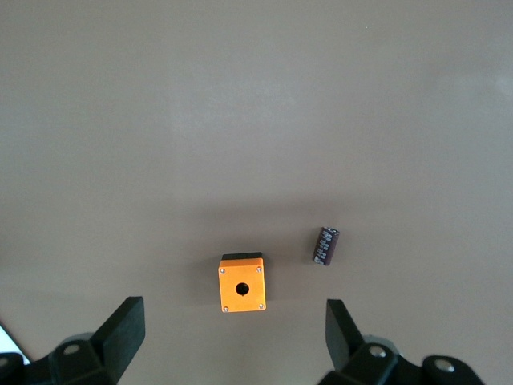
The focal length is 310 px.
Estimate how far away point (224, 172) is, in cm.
52.9
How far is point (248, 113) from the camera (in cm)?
51.4
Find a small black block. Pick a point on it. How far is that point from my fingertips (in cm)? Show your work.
Where the fingertips would meet: pixel (238, 306), depth ≈ 16.4 cm
Small black block: pixel (325, 245), depth ≈ 52.5 cm
Forward = object depth - fingertip depth = 52.5 - 16.4 = 36.1 cm
Right of the fingertips ≈ 12.5 cm
Down from the fingertips ≈ 2.7 cm
Distance = √(forward² + right² + down²) = √(36.1² + 12.5² + 2.7²) = 38.3 cm
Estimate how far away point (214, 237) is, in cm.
54.7
